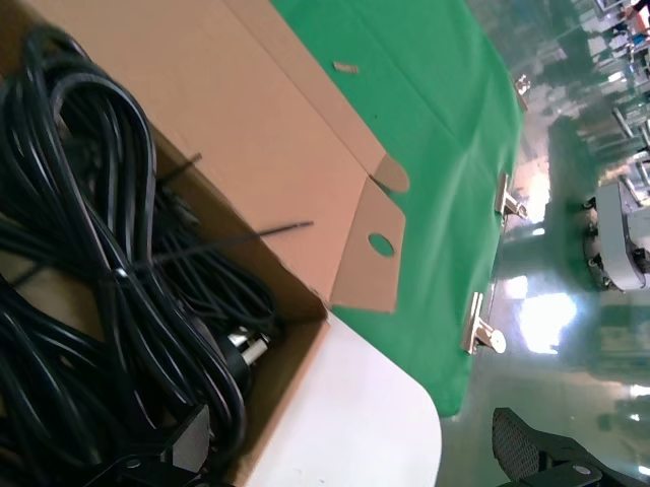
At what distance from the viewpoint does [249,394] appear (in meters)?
0.225

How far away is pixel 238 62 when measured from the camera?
0.291 metres

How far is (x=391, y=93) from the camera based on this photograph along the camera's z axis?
44.4cm

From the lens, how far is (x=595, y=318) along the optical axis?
282.7cm

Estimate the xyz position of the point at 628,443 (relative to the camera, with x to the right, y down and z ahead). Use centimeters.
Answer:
(208.2, 137.1, 272.4)

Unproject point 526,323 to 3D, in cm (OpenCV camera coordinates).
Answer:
(111.0, 43.0, 220.2)

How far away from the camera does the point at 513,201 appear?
0.580 metres

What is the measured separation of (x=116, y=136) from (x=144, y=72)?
0.223 feet

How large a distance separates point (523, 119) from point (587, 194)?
316.7 centimetres

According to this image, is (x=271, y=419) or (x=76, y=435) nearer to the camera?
(x=76, y=435)

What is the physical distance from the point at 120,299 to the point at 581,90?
15.247ft

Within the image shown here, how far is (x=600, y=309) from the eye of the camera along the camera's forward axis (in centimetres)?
292.7

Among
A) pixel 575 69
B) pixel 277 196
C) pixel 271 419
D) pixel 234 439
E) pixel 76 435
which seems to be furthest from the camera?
pixel 575 69

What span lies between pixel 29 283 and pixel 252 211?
0.378 ft

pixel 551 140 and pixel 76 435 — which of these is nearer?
pixel 76 435

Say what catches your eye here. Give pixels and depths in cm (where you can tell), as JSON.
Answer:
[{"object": "box", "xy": [305, 172], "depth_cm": 29.1}, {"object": "cords", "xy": [90, 265]}]

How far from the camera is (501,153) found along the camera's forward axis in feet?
1.932

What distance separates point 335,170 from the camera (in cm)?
33.0
